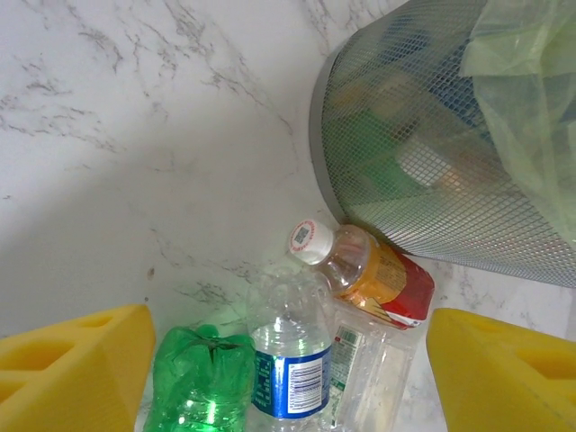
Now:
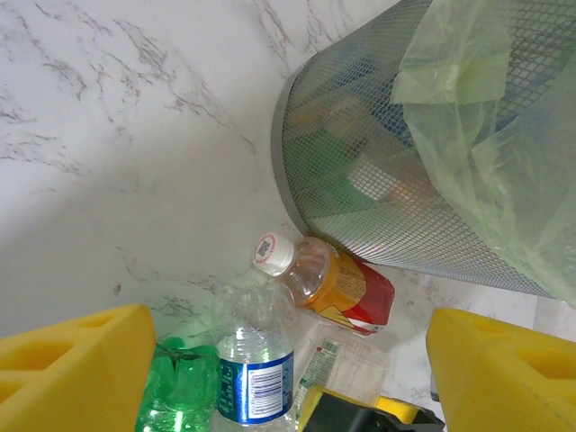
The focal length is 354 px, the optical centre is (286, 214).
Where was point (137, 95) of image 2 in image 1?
[173, 69]
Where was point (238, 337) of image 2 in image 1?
[277, 329]
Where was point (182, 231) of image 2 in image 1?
[217, 215]
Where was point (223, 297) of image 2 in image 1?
[258, 285]
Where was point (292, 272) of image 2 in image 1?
[330, 261]
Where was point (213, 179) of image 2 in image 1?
[250, 161]
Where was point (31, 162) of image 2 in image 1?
[66, 137]
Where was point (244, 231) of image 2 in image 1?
[279, 217]
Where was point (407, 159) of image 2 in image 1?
[470, 141]
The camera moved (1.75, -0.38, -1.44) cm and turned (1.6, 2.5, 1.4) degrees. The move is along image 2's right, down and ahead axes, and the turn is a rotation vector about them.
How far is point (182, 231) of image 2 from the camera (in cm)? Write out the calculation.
Match in image 1: (217, 215)
Lens distortion: small
Without the rotation = (217, 215) rotated by (-1.6, -2.5, -1.4) degrees = (201, 227)
Shift in x = 201 - 182 = 19 px
Pixels from centre = 201 - 286 = -85 px
Depth = (focal length * move right - pixels from centre * move ahead) / shift = (354 * 1.75 - (-85) * (-1.44)) / 19 = (619.5 - 122.4) / 19 = 497.1 / 19 = 26.2 cm
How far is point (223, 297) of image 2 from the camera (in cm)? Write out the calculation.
Match in image 1: (258, 285)
Lens distortion: small
Without the rotation = (258, 285) rotated by (-1.6, -2.5, -1.4) degrees = (244, 297)
Shift in x = 244 - 223 = 21 px
Pixels from centre = 244 - 286 = -42 px
Depth = (focal length * move right - pixels from centre * move ahead) / shift = (354 * 1.75 - (-42) * (-1.44)) / 21 = (619.5 - 60.48) / 21 = 559.02 / 21 = 26.6 cm
